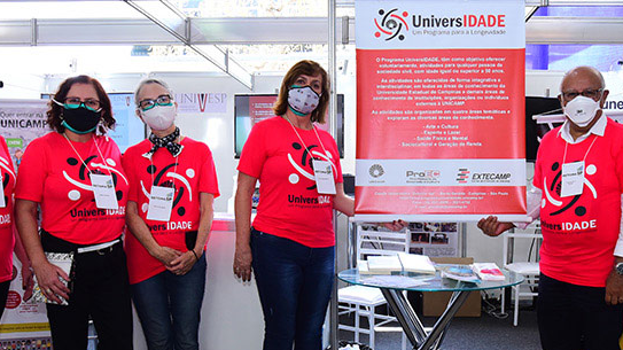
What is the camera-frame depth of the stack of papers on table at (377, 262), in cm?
304.2
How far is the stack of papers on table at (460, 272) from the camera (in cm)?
299.6
